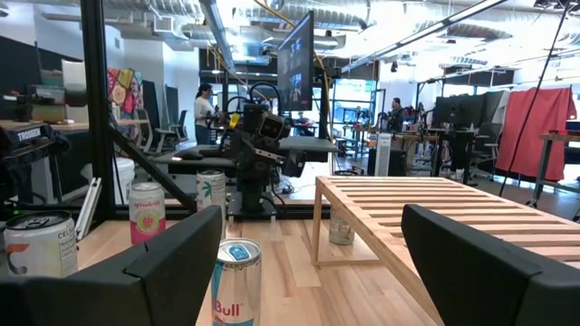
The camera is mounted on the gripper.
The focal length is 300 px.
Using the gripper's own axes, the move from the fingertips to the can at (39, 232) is 26.2 centimeters to the left, 11.1 centimeters down and 15.6 centimeters forward.
